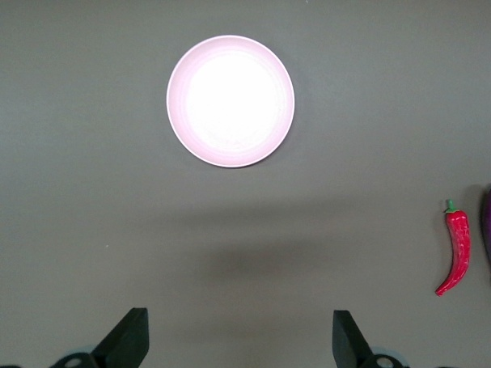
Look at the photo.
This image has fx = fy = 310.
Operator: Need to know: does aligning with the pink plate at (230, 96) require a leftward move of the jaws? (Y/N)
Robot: Y
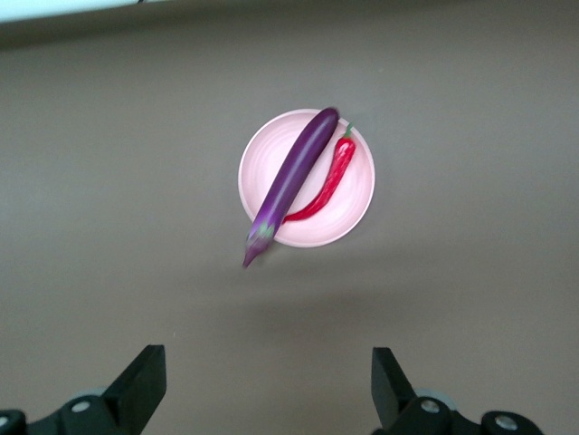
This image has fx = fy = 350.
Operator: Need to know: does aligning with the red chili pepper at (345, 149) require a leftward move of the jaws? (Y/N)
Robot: N
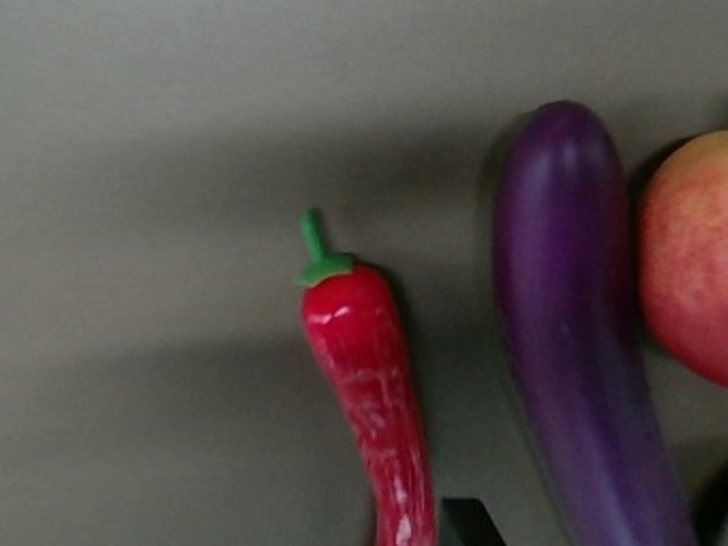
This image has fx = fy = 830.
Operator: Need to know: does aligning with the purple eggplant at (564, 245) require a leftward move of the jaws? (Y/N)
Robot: N
